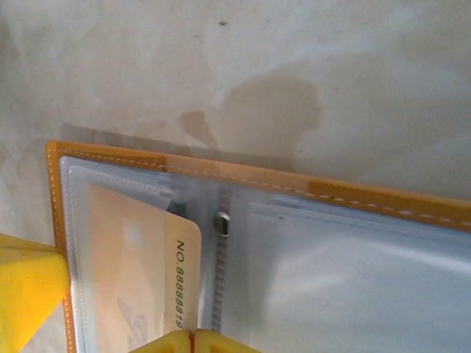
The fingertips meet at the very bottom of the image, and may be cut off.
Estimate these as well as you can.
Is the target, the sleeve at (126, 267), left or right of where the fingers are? Left
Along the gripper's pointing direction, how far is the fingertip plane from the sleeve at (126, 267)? About 0.032 meters
